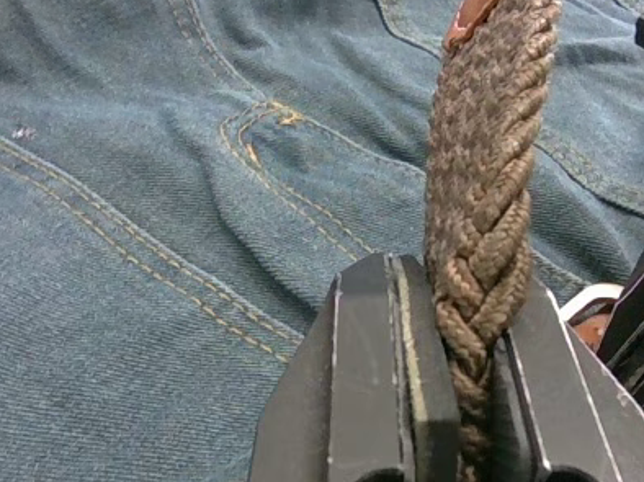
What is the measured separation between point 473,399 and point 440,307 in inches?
0.42

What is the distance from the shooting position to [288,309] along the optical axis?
180 millimetres

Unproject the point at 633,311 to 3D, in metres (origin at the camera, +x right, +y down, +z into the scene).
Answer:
(0.068, 0.015, 0.136)

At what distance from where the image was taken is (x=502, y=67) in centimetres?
7.6

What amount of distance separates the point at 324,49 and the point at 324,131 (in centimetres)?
7.5

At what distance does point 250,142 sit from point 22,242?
0.268 ft

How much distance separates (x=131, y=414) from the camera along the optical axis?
0.501 feet

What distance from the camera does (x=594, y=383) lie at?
61 mm

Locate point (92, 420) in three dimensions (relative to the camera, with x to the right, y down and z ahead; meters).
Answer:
(-0.052, 0.041, 0.151)

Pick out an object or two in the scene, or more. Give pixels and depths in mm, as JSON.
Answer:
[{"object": "braided belt", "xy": [500, 126], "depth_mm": 71}]

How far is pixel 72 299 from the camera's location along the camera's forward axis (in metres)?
0.18

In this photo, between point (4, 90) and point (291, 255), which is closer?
point (291, 255)

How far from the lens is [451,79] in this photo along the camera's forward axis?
0.288 feet

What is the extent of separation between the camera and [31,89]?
25.9cm

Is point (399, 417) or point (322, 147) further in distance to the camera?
point (322, 147)

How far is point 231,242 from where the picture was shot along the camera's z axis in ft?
0.64

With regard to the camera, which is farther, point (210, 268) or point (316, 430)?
point (210, 268)

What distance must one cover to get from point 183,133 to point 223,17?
9.4cm
